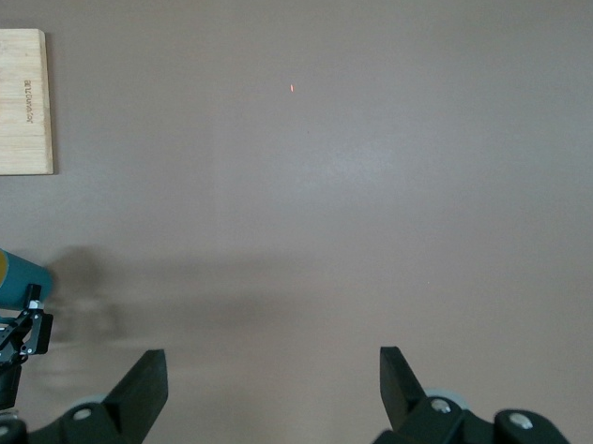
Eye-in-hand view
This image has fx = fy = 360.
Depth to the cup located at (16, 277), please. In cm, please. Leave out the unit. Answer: 51.9
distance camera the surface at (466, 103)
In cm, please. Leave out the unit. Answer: 61.7
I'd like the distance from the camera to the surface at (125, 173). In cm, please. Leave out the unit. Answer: 62.3
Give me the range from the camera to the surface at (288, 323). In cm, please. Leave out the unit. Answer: 64.1
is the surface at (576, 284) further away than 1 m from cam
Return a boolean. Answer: False
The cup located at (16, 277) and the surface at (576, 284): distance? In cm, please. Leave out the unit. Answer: 90.9
